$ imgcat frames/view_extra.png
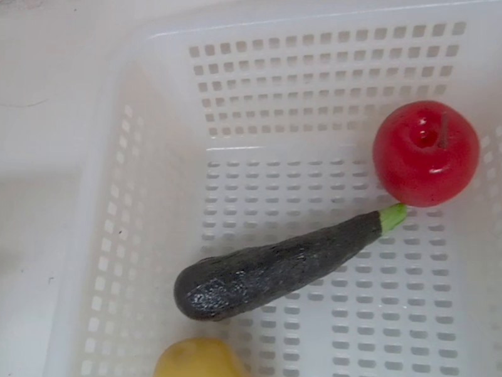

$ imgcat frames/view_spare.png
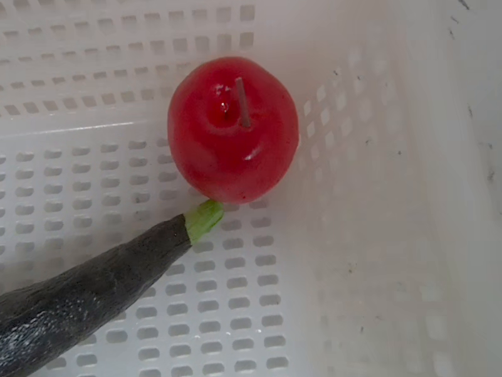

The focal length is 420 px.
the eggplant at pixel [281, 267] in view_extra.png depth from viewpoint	27 centimeters
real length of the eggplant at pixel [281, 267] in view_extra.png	14 centimeters
